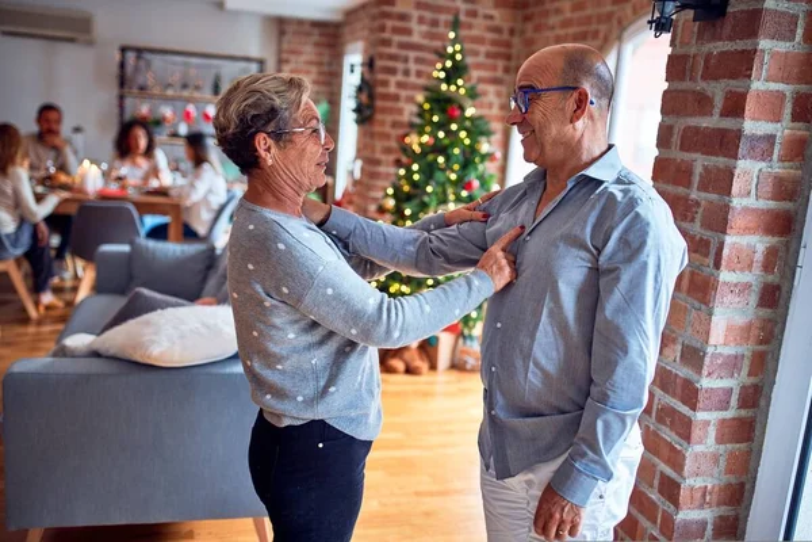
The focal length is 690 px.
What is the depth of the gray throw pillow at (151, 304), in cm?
280.9
